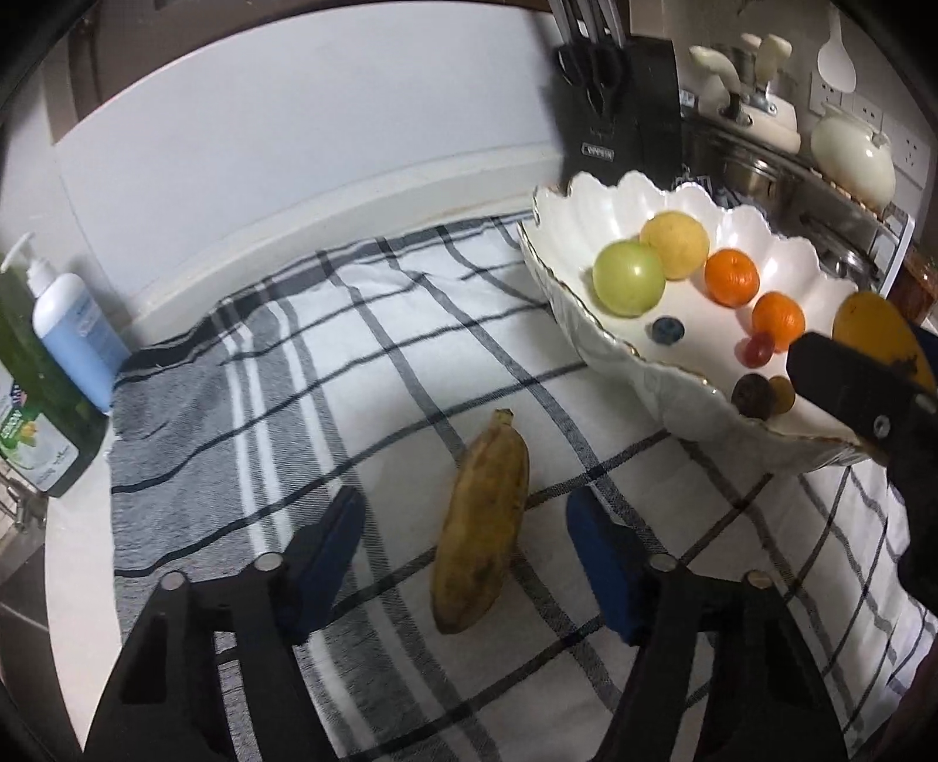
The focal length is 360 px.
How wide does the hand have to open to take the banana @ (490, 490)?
For the banana @ (490, 490), the width is 0.027 meters.
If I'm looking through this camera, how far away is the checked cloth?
The checked cloth sits 0.218 meters from the camera.
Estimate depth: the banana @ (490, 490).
In camera coordinates, the banana @ (490, 490) has a depth of 0.134 meters.
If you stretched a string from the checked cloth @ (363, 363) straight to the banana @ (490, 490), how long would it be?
The distance from the checked cloth @ (363, 363) to the banana @ (490, 490) is 0.125 meters.
